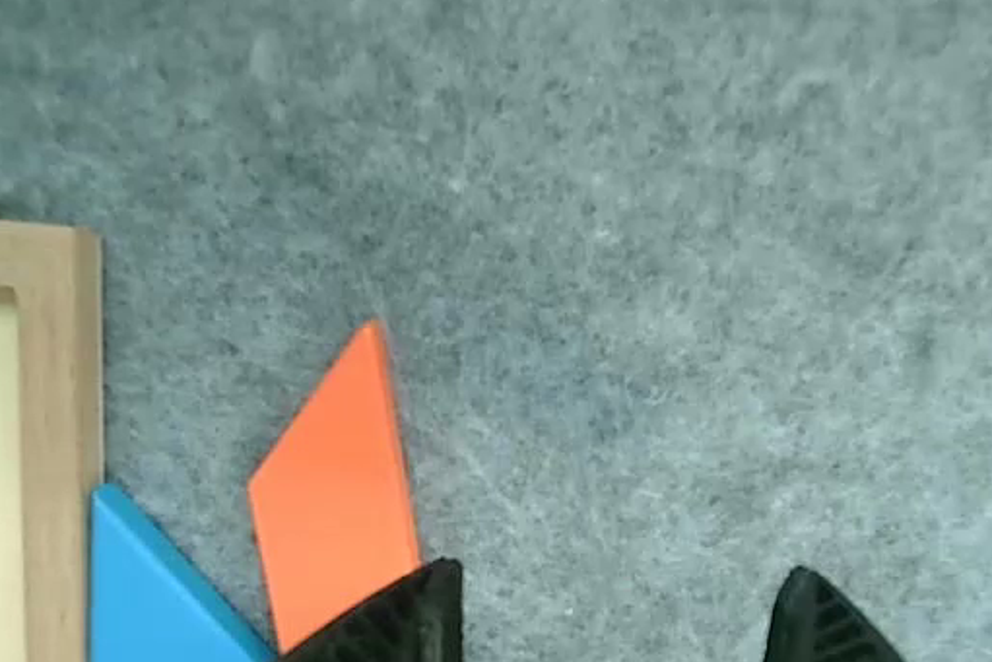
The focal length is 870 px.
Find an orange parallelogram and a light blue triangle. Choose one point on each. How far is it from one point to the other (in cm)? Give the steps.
Orange parallelogram: pixel (334, 499), depth ≈ 14.7 cm
Light blue triangle: pixel (154, 606), depth ≈ 15.0 cm
Difference across the image ≈ 3.7 cm
Depth difference = 15.0 - 14.7 = 0.3 cm
Total distance = √(difference across the image² + depth difference²) = √(3.7² + 0.3²) = 3.7 cm
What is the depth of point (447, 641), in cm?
11.4
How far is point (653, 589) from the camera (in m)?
0.157
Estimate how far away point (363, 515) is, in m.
0.147
